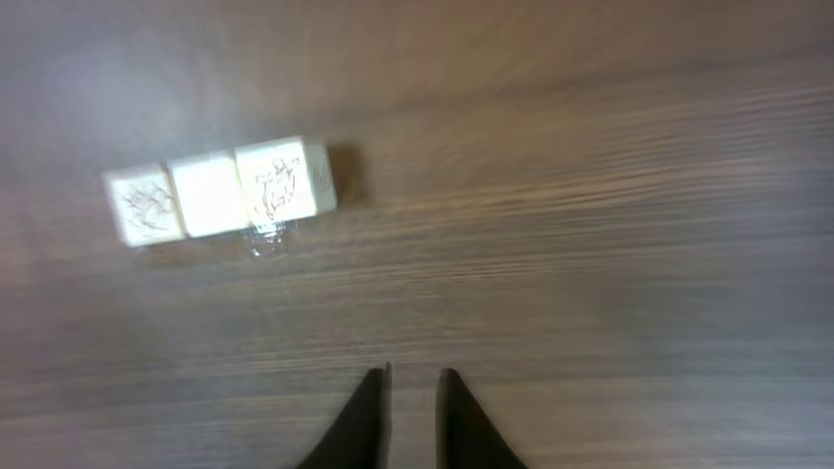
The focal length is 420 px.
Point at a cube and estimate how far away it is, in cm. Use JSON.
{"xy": [140, 193], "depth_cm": 17.7}
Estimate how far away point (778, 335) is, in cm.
18.6
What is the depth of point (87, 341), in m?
0.229
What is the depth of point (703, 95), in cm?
17.4
